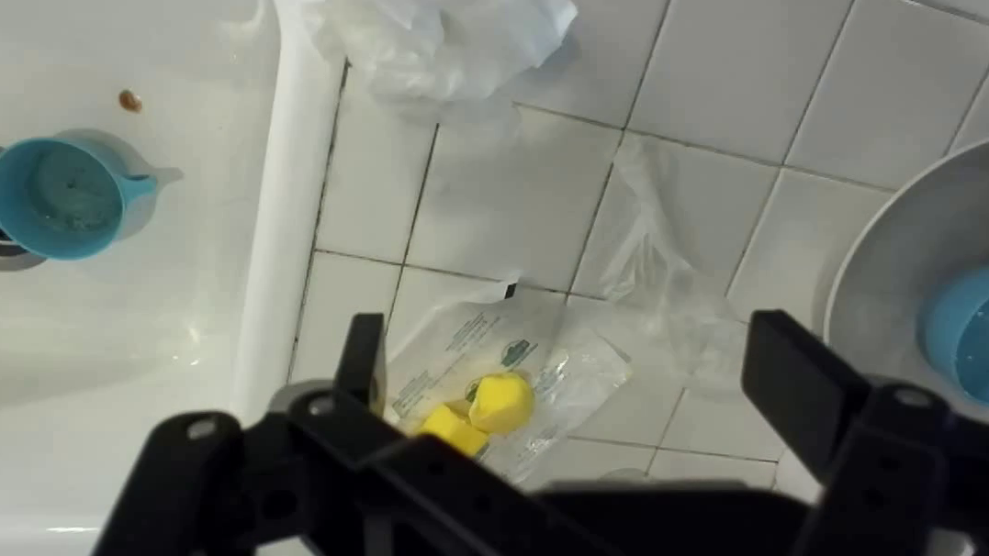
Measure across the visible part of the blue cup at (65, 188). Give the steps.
True size ≈ 9.7 cm
Opposite edges: (24, 250), (98, 141)
Size in pixels = √((98 - 24)² + (250 - 141)²) = 132 px
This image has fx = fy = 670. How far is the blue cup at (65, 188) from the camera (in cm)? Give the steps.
Depth = focal length × true size / size in pixels = 670 × 9.7 / 132 = 49.2 cm
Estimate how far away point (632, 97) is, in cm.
39.2
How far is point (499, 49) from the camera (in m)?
0.348
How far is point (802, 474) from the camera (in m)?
0.506
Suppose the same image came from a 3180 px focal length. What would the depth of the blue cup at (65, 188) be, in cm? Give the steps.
Depth = focal length × true size / size in pixels = 3180 × 9.7 / 132 = 233.7 cm
